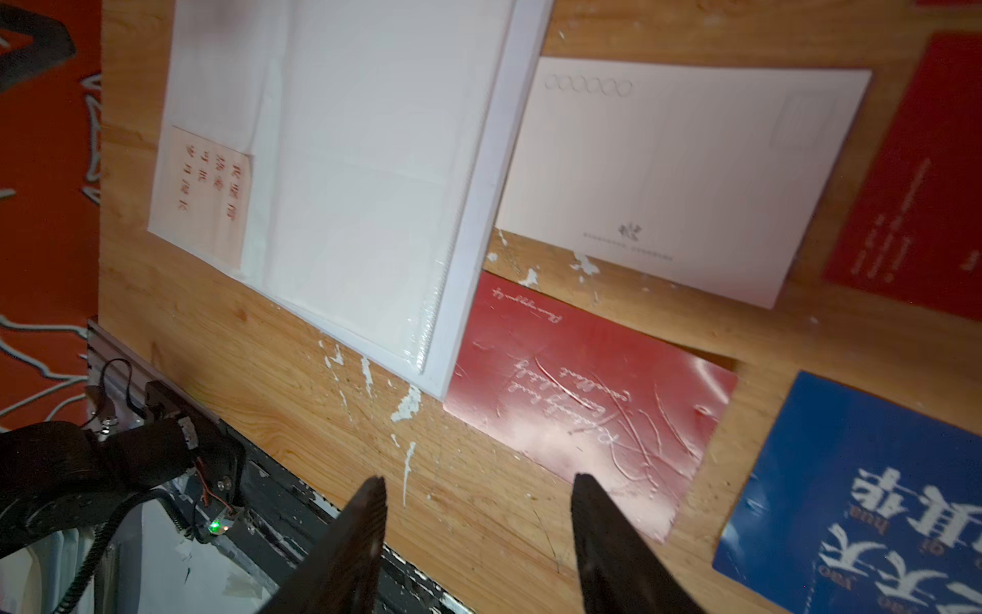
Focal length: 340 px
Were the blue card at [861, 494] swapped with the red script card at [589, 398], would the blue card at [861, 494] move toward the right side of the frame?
no
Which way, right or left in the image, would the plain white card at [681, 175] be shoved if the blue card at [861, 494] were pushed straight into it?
left
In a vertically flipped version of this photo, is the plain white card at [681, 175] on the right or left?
right
